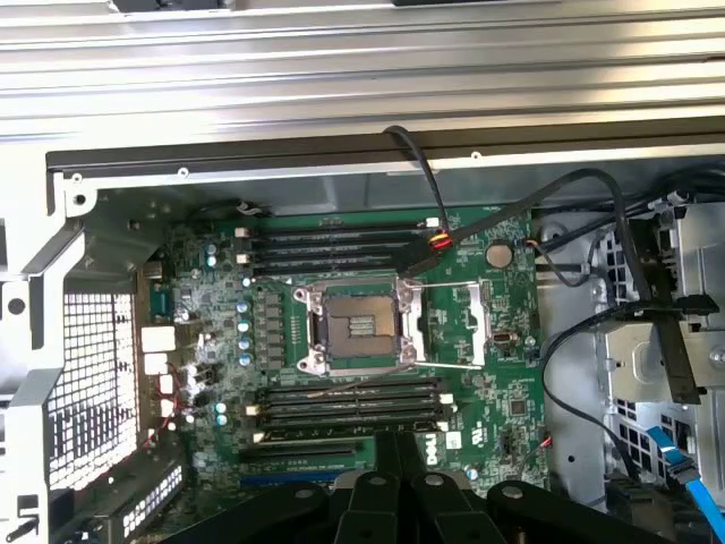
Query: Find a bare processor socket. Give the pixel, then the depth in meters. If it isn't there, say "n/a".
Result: (359, 330), 0.357 m
